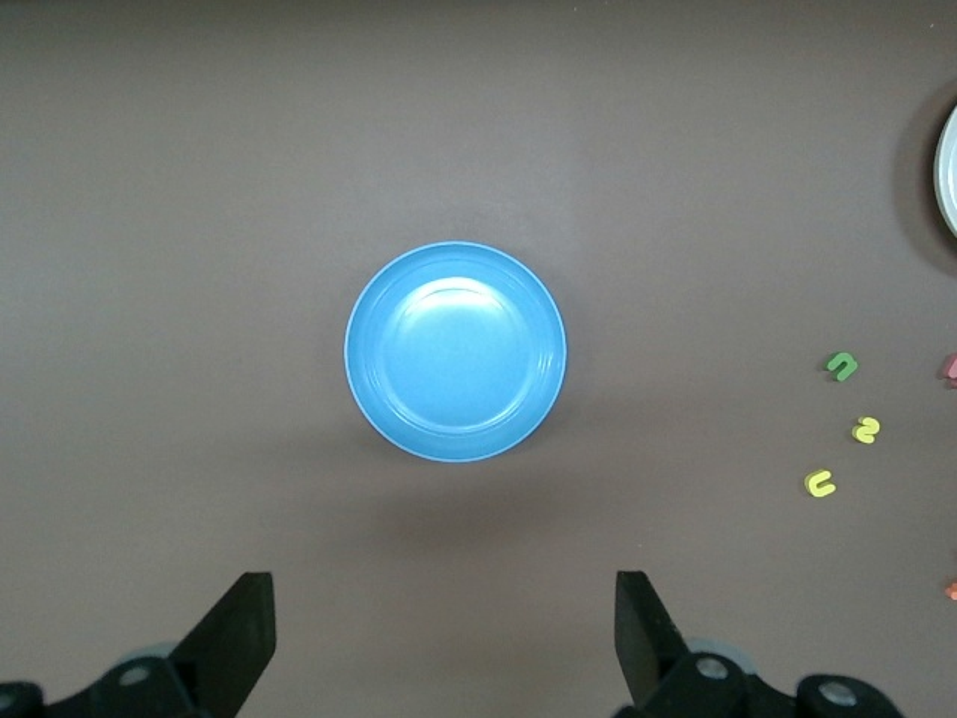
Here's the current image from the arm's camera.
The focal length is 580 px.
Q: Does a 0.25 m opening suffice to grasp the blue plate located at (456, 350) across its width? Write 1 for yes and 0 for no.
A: 1
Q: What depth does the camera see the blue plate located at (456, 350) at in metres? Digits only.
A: 0.534
